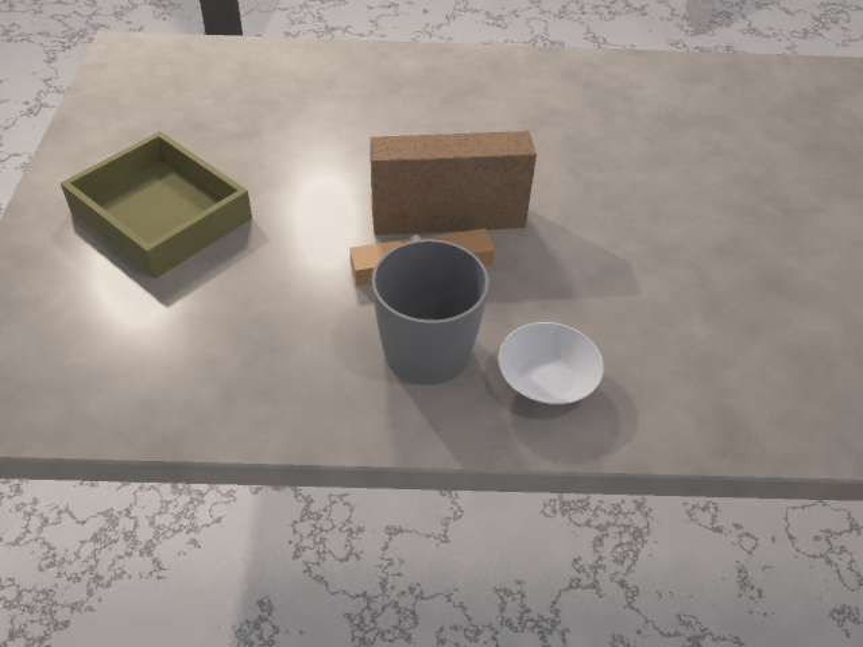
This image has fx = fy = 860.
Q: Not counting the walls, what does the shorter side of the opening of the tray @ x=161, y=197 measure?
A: 4.0 inches.
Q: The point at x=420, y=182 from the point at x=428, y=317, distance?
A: 5.0 inches.
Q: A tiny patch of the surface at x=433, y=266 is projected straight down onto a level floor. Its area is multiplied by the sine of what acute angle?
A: 5 degrees.
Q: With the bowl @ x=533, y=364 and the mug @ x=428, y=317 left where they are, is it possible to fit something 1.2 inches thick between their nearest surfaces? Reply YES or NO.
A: NO.
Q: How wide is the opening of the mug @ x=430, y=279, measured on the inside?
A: 3.3 inches.
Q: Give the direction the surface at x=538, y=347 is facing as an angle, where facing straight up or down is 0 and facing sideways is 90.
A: 45 degrees.
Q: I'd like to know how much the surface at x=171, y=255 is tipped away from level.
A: 90 degrees.
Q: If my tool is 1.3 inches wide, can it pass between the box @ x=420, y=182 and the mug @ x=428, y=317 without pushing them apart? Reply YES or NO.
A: YES.
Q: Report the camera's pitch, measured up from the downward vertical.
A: 42 degrees.
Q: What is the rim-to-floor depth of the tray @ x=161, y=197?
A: 1.1 inches.
